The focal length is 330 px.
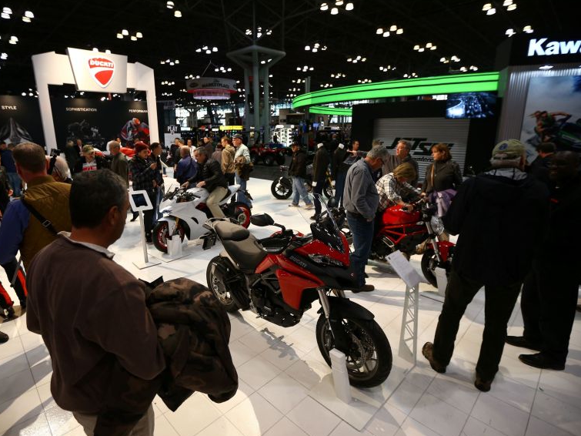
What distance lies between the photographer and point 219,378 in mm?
1116

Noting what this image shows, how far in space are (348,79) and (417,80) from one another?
22.9m

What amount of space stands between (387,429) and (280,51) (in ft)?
54.1

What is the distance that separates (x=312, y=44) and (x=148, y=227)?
50.4 ft

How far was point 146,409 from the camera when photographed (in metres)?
1.09

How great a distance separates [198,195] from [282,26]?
484 inches

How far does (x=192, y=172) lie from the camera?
5.45 metres

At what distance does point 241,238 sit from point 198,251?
2399mm

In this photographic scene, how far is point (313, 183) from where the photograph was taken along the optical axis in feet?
24.3

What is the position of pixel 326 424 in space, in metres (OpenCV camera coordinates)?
(0.22, 1.27, 2.06)

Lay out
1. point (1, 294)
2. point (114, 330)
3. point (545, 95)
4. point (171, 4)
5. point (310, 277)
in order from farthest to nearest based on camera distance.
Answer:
point (171, 4) > point (545, 95) > point (1, 294) > point (310, 277) > point (114, 330)

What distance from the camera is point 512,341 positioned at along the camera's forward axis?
288 cm

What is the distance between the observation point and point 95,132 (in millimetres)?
13020

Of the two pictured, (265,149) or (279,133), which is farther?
(279,133)

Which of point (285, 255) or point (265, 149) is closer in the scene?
point (285, 255)

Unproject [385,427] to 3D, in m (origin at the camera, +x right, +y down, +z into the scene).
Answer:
(0.57, 1.27, 2.05)

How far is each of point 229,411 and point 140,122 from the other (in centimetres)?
1424

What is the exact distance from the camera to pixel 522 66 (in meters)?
8.93

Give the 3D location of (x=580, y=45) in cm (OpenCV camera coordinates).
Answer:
(674, -402, 810)

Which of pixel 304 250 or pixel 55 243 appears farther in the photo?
pixel 304 250

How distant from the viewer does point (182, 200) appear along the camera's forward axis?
4766 mm

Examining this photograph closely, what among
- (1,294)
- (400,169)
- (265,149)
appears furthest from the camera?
(265,149)

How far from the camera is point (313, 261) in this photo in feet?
7.49
